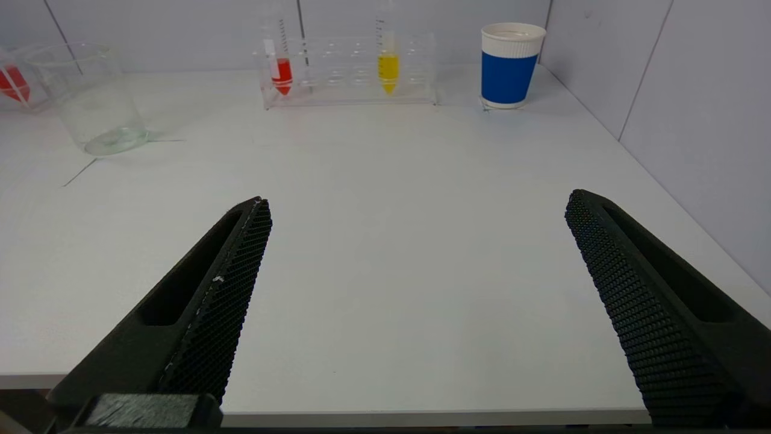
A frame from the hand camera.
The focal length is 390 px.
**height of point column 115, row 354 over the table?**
approximately 0.158 m

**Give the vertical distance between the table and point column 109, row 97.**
approximately 0.062 m

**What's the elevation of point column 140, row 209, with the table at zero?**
approximately 0.000 m

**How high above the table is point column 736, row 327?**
approximately 0.156 m

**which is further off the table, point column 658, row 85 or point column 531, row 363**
point column 658, row 85

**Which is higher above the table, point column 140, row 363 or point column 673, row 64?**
point column 140, row 363

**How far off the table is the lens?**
approximately 0.219 m

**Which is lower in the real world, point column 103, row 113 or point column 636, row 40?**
point column 103, row 113

